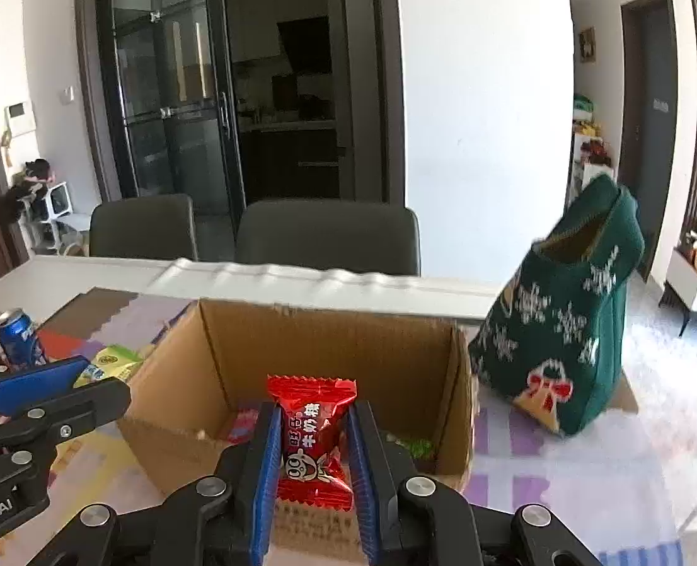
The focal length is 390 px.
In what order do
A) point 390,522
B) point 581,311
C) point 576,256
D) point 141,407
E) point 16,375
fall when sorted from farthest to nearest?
point 576,256, point 581,311, point 141,407, point 16,375, point 390,522

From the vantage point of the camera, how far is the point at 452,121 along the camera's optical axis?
4.021ft

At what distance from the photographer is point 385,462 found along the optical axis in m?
0.084

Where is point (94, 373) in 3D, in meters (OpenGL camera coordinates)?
(-0.113, -0.039, -0.144)

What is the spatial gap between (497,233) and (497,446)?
45.36 inches

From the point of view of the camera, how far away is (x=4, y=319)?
0.394 metres

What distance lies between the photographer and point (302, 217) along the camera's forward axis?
2.492 ft

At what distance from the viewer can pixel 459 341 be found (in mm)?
283

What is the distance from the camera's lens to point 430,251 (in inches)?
57.98

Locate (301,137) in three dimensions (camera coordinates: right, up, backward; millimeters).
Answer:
(-400, 1312, -3297)

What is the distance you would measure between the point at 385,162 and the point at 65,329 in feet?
3.998

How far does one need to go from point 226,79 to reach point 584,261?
155.7cm

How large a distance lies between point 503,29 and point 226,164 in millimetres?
1244

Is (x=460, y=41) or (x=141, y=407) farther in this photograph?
(x=460, y=41)

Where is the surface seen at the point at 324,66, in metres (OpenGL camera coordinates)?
(-0.176, 1.984, -3.158)

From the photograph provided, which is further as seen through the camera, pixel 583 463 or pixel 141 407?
pixel 583 463

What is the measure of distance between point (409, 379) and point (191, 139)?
169.2 cm

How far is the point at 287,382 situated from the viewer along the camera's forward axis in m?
0.119

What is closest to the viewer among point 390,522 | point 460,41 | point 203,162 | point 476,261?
point 390,522

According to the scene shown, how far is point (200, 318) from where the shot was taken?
0.337m

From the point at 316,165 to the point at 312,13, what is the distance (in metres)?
1.428

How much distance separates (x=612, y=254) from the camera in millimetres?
307

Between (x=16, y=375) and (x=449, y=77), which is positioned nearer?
(x=16, y=375)
